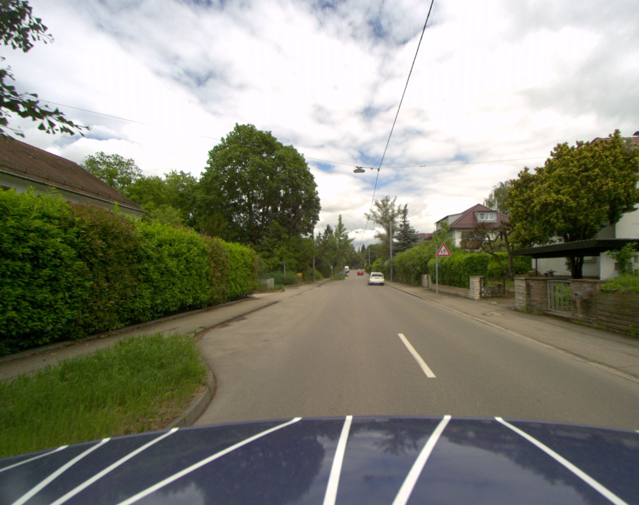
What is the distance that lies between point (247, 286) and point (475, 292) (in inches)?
465

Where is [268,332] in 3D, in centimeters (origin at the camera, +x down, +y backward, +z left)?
(231, -842, 142)

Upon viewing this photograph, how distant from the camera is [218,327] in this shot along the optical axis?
905 cm

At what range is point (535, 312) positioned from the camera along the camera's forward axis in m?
8.65

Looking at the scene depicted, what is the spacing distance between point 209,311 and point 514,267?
18.8 m

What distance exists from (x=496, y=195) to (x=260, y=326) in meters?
64.7

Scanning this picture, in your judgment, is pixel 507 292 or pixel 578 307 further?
pixel 507 292

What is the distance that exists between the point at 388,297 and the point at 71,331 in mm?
14770

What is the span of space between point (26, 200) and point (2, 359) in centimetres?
303

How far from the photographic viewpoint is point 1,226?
553cm

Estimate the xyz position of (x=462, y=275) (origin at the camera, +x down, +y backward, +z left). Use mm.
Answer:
(1265, -14831, -7739)

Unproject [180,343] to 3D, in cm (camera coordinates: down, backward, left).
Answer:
(193, -639, 289)

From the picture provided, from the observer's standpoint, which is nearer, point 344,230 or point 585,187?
point 585,187

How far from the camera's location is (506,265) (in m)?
19.7

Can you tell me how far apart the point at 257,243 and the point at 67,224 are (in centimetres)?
3375

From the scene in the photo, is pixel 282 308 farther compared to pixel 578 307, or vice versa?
pixel 282 308

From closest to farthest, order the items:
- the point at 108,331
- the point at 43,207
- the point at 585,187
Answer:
the point at 43,207, the point at 108,331, the point at 585,187

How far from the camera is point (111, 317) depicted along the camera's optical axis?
7522 mm

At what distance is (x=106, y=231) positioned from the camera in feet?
24.2

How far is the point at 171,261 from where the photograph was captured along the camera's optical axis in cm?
1001

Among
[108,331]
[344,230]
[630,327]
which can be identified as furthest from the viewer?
[344,230]

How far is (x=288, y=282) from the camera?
31550 mm

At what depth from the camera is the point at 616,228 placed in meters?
13.9
